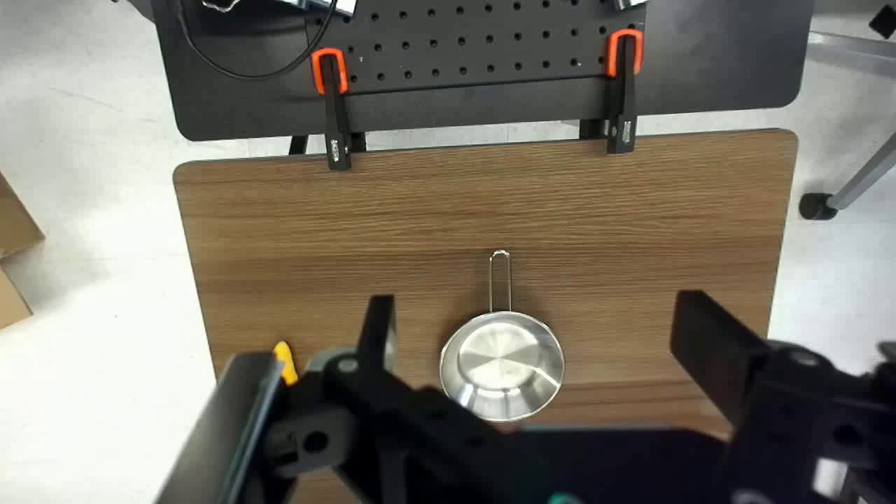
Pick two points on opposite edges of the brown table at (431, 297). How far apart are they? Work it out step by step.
Real span ≈ 62.6 cm
Edges: (202, 311), (775, 278)
Span in the image = √((775 - 202)² + (311 - 278)²) = 574 px
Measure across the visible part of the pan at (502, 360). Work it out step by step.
Real span ≈ 12.2 cm
Edges: (468, 321), (564, 371)
Span in the image = √((564 - 468)² + (371 - 321)²) = 108 px
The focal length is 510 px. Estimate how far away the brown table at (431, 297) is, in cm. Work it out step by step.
Distance from the camera = focal length · real span / span in the image = 510 · 62.6 / 574 = 55.6 cm
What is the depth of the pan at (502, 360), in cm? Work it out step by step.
Distance from the camera = focal length · real span / span in the image = 510 · 12.2 / 108 = 57.6 cm
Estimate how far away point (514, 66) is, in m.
0.470
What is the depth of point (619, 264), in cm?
55.0
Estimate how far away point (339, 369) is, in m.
0.112
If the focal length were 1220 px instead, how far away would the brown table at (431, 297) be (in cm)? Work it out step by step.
Distance from the camera = focal length · real span / span in the image = 1220 · 62.6 / 574 = 133.1 cm
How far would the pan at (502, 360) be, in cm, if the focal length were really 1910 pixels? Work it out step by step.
Distance from the camera = focal length · real span / span in the image = 1910 · 12.2 / 108 = 215.8 cm
